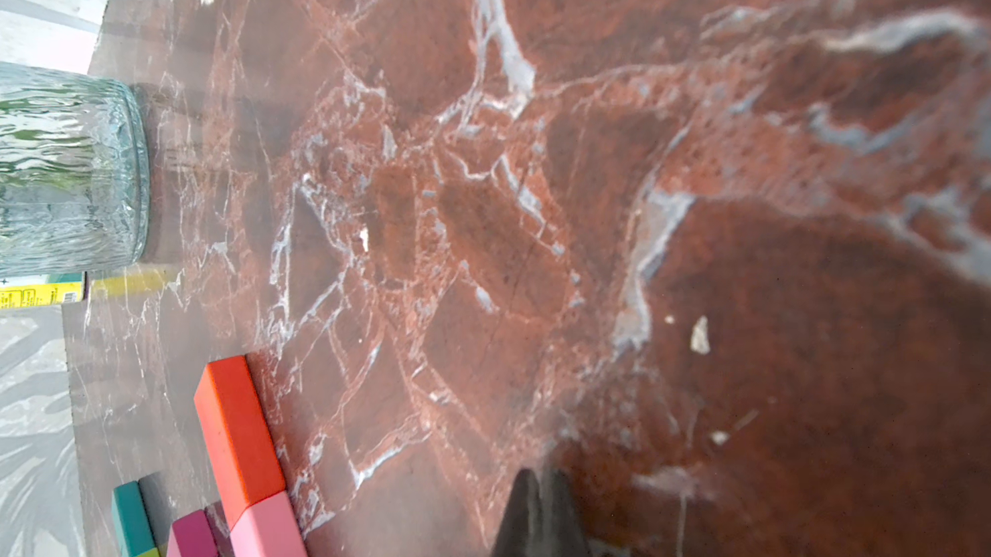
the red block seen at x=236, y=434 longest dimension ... 0.058 m.
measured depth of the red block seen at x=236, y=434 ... 0.185 m.
